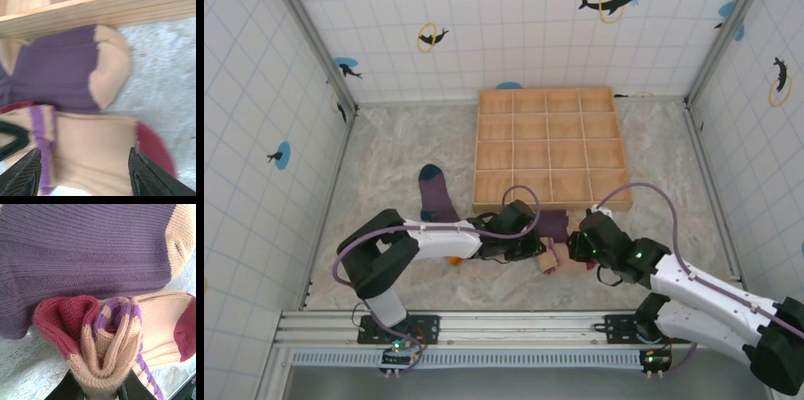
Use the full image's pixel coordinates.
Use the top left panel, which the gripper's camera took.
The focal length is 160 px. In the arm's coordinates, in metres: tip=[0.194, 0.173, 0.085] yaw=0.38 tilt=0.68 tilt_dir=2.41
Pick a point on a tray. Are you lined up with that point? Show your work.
Tray: pixel (84, 14)
Spot straight below the gripper: (107, 142)
Error right in the image ≈ -0.016 m
Error up in the image ≈ 0.127 m
Image right, in the arm's axes = (cos(yaw), sin(yaw)) = (cos(0.38), sin(0.38)) = (0.929, 0.371)
Image up, in the arm's axes = (-sin(yaw), cos(yaw)) = (-0.371, 0.929)
Move = error right * image right + error up * image up = -0.016 * (0.929, 0.371) + 0.127 * (-0.371, 0.929) = (-0.062, 0.112) m
Target = tip + move = (0.194, 0.173) + (-0.062, 0.112) = (0.132, 0.285) m
Length of the move = sqrt((-0.062)^2 + 0.112^2) = 0.128 m
Lined up (within 0.02 m)? 0.128 >= 0.02, so no
